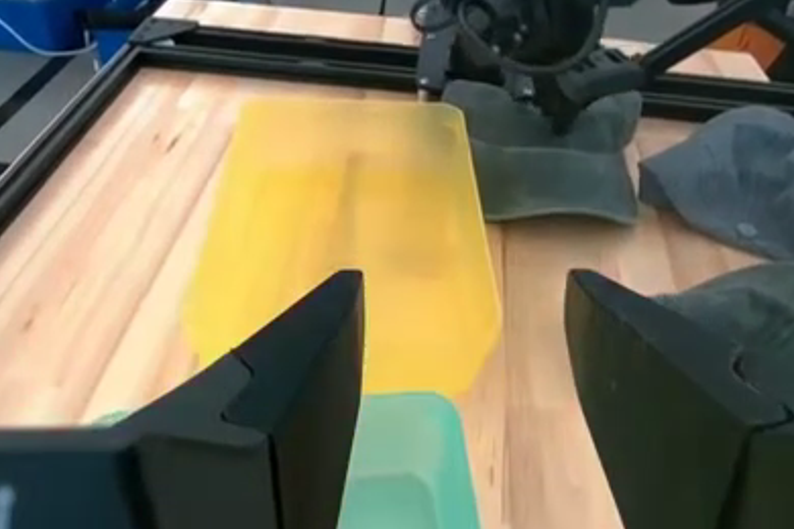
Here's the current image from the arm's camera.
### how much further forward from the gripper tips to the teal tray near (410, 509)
18.8 centimeters.

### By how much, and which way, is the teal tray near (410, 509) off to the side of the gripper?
It comes to 1.0 centimeters left.

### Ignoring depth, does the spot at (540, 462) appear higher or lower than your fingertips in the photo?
In the photo, the spot at (540, 462) appears lower than the fingertips.

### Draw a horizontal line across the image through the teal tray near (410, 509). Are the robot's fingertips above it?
Yes.

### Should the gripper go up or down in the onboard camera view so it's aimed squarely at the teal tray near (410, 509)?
Down, in the camera frame.

